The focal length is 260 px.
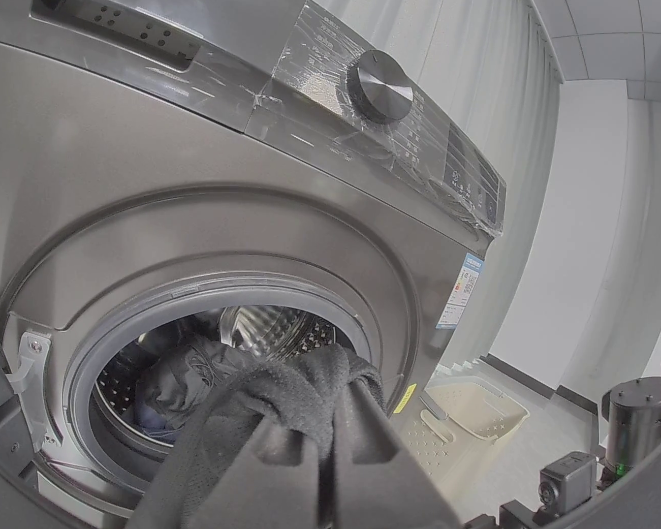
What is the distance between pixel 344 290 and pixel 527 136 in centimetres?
199.2

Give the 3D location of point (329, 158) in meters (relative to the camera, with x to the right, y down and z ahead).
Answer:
(-0.001, -0.077, 0.181)

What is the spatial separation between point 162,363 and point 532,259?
2541 millimetres

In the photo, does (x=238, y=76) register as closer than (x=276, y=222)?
Yes

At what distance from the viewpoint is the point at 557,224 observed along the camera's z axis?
1.796 metres

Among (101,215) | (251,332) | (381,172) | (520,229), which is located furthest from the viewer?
(520,229)

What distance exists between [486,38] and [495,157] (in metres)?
0.655

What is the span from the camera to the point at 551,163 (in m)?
1.827

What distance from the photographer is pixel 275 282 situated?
0.668ft

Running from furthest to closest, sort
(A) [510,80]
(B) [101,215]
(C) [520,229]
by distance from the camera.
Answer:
1. (C) [520,229]
2. (A) [510,80]
3. (B) [101,215]

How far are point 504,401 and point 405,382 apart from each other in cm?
73.0

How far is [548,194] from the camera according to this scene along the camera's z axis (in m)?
1.866

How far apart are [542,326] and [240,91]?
2.528 metres

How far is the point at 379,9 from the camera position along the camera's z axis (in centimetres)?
63.7

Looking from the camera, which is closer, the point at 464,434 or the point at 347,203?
the point at 347,203

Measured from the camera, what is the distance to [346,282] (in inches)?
9.82

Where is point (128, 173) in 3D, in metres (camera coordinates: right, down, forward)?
(-0.119, -0.050, 0.124)

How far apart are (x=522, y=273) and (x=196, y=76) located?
2590 millimetres

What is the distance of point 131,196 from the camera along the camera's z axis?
13.0 centimetres

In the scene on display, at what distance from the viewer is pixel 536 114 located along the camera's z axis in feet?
4.768

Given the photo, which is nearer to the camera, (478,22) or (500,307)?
(478,22)

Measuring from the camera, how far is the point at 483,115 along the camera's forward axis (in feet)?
3.535

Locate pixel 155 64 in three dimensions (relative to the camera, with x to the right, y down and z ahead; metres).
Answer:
(-0.101, -0.111, 0.105)
